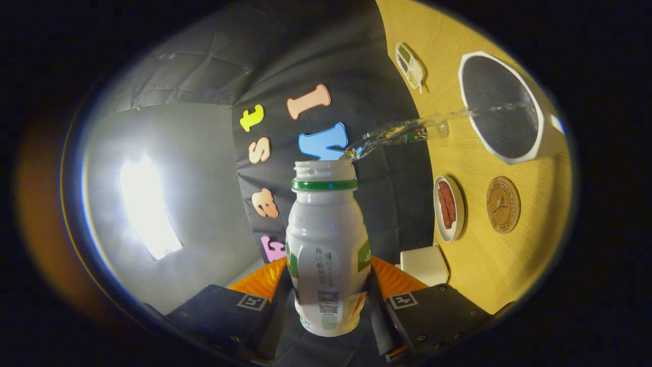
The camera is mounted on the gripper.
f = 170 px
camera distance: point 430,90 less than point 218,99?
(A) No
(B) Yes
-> (B)
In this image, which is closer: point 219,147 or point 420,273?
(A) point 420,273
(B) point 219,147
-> (A)
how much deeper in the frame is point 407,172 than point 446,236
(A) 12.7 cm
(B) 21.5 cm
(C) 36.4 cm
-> (C)
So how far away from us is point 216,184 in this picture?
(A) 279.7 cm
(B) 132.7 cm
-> (B)
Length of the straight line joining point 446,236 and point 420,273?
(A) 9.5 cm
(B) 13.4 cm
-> (B)
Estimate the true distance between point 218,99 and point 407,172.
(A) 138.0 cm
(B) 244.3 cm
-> (A)
